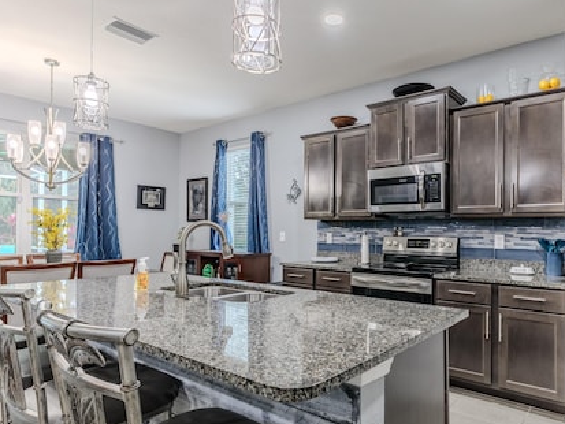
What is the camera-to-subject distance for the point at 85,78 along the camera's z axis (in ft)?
10.8

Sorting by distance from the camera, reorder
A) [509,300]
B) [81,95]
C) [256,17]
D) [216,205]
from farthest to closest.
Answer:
[216,205], [81,95], [509,300], [256,17]

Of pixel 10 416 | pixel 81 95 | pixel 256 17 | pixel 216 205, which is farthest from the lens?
pixel 216 205

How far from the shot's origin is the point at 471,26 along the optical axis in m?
3.03

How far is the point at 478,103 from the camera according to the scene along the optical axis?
3.18m

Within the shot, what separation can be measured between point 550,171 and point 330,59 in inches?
85.6

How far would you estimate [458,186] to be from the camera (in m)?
3.21

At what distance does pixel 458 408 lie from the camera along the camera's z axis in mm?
2579

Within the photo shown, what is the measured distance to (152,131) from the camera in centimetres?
667

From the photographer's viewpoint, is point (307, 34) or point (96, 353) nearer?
point (96, 353)

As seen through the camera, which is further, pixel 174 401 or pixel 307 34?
pixel 307 34

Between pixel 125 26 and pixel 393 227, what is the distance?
2.89 m

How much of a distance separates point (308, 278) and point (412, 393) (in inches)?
113

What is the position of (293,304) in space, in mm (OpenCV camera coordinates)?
(56, 413, 1743)

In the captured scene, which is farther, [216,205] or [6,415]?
[216,205]

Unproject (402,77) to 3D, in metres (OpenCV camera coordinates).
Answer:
(1.27, -1.39, 4.09)

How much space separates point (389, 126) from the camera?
3.70 m

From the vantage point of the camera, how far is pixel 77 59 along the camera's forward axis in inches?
164

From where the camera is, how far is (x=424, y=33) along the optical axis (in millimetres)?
3195

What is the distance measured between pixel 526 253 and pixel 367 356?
9.10ft

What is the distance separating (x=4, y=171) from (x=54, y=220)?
5.40 feet

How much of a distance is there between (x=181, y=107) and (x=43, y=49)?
68.0 inches

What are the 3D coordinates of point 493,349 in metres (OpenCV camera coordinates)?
(1.56, 1.02, 2.67)
